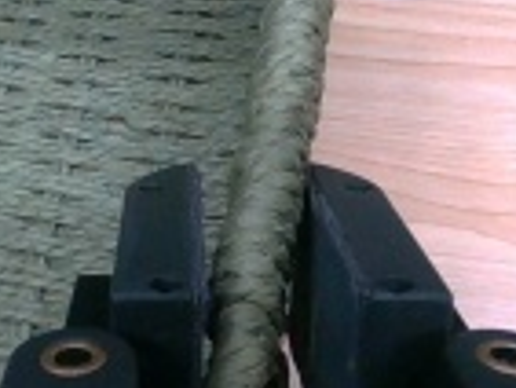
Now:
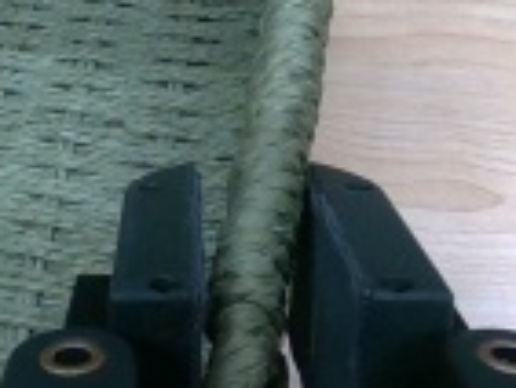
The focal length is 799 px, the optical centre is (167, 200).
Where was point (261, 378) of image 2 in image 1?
on the gripper
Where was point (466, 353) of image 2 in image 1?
on the gripper
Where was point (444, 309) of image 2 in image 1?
on the gripper
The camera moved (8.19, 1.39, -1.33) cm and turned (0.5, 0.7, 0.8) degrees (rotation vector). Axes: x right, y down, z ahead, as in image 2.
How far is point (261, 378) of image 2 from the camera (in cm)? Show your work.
Match in image 1: it moves with the camera, so can't triangulate
Estimated depth ~ 8.2 cm
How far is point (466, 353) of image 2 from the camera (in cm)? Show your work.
Match in image 1: it moves with the camera, so can't triangulate
Estimated depth ~ 7.2 cm
